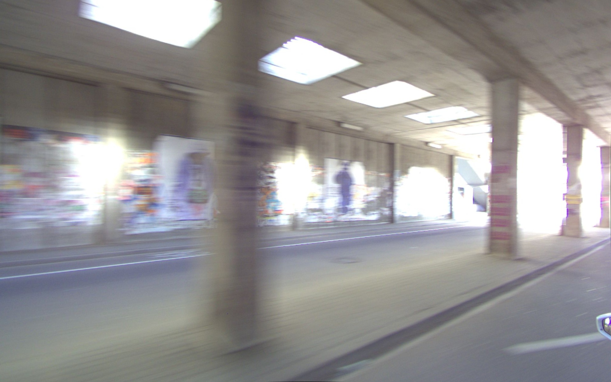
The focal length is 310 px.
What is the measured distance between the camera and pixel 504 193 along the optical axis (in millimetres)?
7331

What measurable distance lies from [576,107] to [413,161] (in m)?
8.81

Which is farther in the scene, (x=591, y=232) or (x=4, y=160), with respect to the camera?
(x=591, y=232)

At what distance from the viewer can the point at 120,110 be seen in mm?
9484

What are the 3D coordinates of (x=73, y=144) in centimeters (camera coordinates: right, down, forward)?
(-659, -133, 881)

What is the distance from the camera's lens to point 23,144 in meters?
8.13

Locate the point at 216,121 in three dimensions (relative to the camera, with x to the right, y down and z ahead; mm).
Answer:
(-783, -594, 2699)

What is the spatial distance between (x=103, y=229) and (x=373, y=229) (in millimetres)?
10583

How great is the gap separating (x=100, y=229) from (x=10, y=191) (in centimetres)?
217

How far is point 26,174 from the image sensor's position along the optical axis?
819cm

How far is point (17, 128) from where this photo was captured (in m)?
8.04

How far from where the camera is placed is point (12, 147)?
26.2 feet

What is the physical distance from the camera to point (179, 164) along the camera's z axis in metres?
10.6

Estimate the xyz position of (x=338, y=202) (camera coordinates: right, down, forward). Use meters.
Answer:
(1.54, 0.43, 15.66)

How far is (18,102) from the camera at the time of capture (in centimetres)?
809

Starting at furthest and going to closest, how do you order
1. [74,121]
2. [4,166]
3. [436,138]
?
[436,138]
[74,121]
[4,166]

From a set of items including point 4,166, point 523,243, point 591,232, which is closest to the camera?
point 4,166

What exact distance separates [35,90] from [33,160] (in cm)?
176

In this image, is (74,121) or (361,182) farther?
(361,182)

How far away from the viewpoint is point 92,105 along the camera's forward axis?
9098 millimetres

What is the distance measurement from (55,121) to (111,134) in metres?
1.33

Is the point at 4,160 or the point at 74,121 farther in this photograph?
the point at 74,121

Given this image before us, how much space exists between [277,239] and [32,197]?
6.96m
